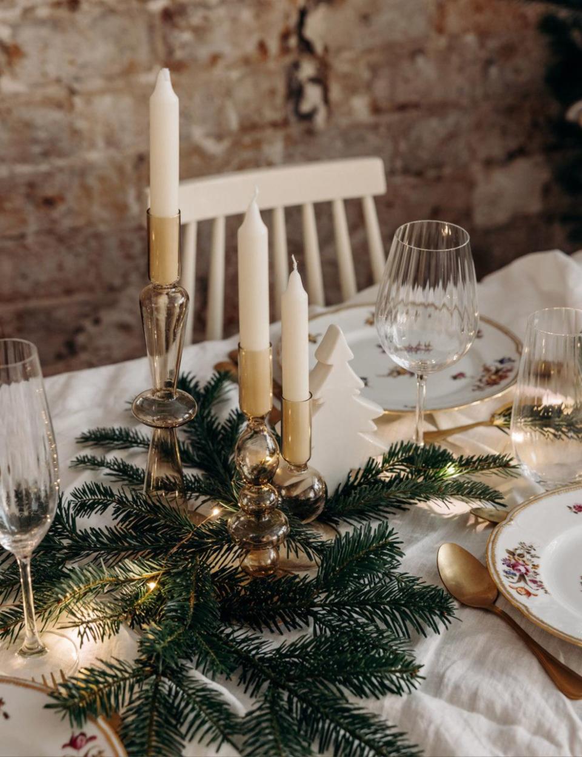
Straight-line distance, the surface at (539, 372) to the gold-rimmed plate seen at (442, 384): 9.0 in.
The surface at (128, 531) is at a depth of 43.1 in.
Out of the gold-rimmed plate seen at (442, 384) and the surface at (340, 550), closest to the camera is the surface at (340, 550).
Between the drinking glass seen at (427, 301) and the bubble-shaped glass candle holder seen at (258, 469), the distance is 10.1 in.
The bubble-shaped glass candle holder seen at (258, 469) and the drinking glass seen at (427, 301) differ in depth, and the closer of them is the bubble-shaped glass candle holder.
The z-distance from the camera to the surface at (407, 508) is 44.8 in.
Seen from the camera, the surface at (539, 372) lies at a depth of 42.7 in.
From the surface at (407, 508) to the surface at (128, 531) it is 9.2 in.
